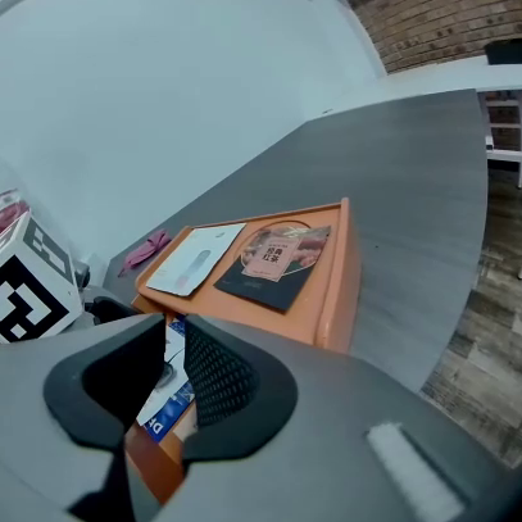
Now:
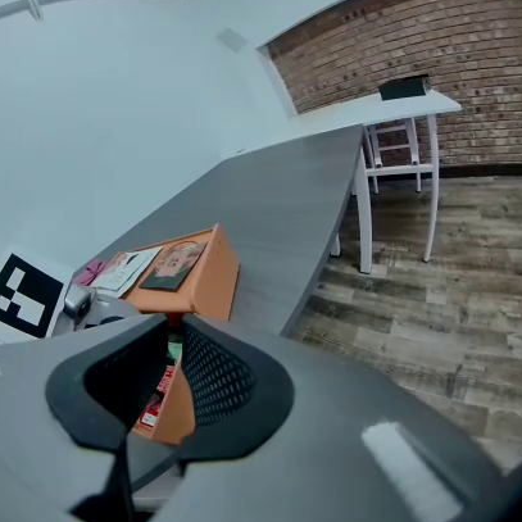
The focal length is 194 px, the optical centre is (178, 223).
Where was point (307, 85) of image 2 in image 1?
[396, 40]
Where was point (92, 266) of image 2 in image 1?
[154, 237]
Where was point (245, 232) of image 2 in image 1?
[359, 214]
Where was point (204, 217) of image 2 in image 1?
[293, 188]
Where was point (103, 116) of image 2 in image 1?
[165, 73]
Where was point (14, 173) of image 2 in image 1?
[73, 140]
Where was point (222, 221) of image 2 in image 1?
[320, 194]
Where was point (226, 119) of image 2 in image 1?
[306, 75]
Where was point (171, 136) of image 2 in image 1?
[244, 93]
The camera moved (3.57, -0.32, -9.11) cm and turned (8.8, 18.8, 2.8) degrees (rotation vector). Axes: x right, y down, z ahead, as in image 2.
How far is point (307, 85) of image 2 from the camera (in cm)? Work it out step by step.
Same point in image 1: (396, 40)
Lens distortion: too large to triangulate
Depth by eye ≈ 110.8 cm
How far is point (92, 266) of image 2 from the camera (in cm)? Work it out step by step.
Same point in image 1: (154, 237)
Lens distortion: small
Corrected for the turn = (154, 237) rotated by (-8.8, -18.8, -2.8) degrees = (84, 274)
Disparity in x = 84 − 92 = -8 px, too small to triangulate
Depth by eye ≈ 59.0 cm
